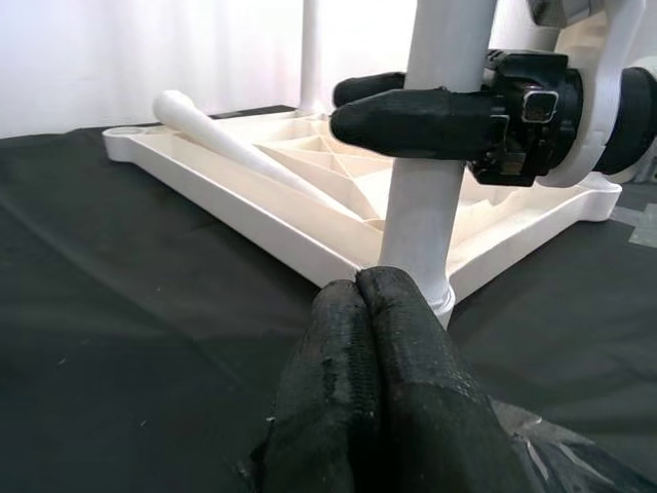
The distance between the lens and the point at <219, 87> is 78.3 centimeters.
The estimated depth of the point at <451, 77> from the camera is 17.0 centimeters.
From where the picture was taken, the point at <167, 77> is about 70.9 centimeters away.
